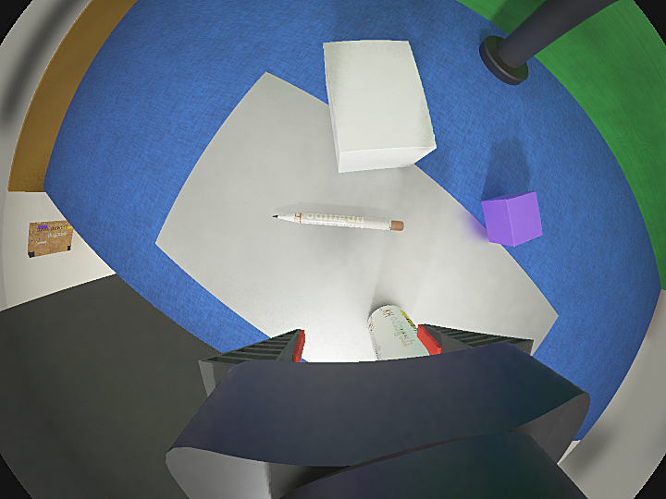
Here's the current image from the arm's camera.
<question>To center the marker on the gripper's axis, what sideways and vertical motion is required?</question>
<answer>Needs 0.6 centimetres to the left and 7.0 centimetres up to point at the marker.</answer>
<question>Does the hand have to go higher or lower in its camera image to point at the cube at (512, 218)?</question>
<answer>I'd say up.</answer>
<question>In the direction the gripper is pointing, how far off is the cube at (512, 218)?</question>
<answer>It's 9.1 centimetres.</answer>
